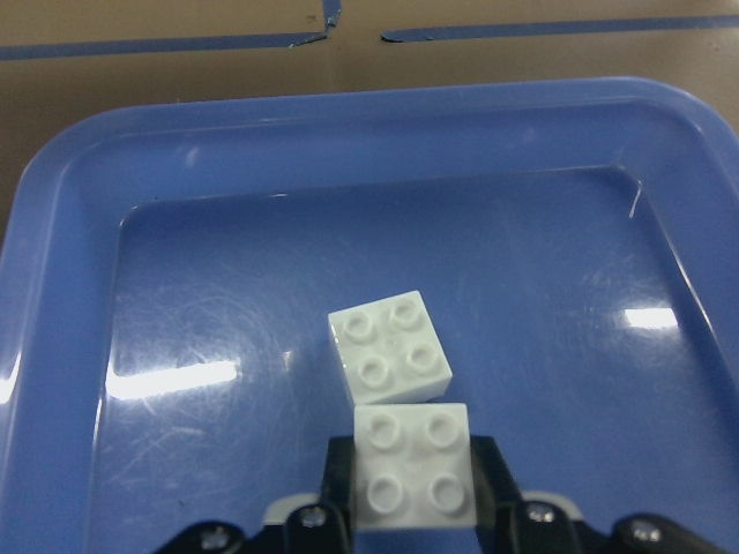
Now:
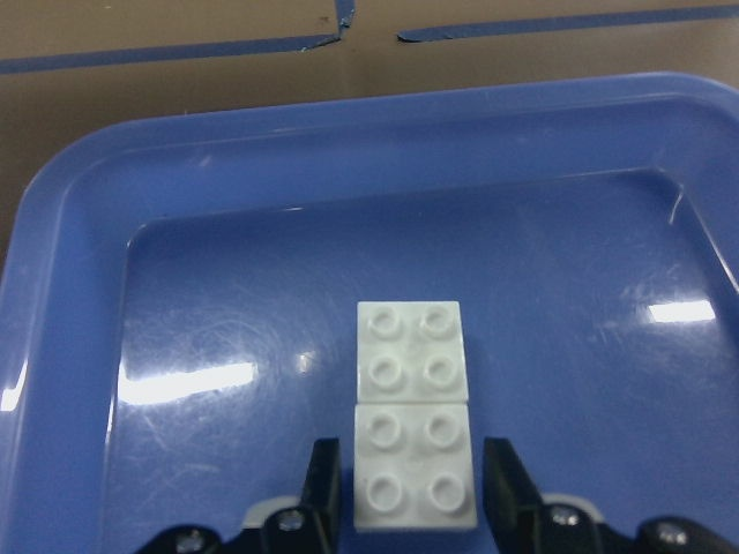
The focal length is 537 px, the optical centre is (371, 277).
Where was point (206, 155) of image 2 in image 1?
[197, 141]
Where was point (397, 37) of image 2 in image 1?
[381, 37]
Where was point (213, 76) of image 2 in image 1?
[204, 68]
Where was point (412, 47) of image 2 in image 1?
[395, 47]
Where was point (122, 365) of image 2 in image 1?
[114, 337]
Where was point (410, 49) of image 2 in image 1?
[393, 48]
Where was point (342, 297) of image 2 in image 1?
[322, 278]
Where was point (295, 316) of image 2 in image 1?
[278, 295]
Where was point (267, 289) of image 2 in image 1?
[252, 269]
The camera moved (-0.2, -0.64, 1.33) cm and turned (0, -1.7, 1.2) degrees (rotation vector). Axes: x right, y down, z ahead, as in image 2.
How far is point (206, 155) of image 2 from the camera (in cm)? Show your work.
Same point in image 1: (197, 141)
Lens distortion: small
Without the rotation = (197, 141) rotated by (0, 1.7, -1.2) degrees = (212, 146)
Disparity in y = 146 - 155 = -9 px, too small to triangulate
Depth ≈ 19.2 cm
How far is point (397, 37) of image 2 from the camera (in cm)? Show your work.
Same point in image 1: (381, 37)
Lens distortion: small
Without the rotation = (381, 37) rotated by (0, 1.7, -1.2) degrees = (392, 36)
Disparity in x = 392 - 397 = -5 px, too small to triangulate
Depth ≈ 26.2 cm
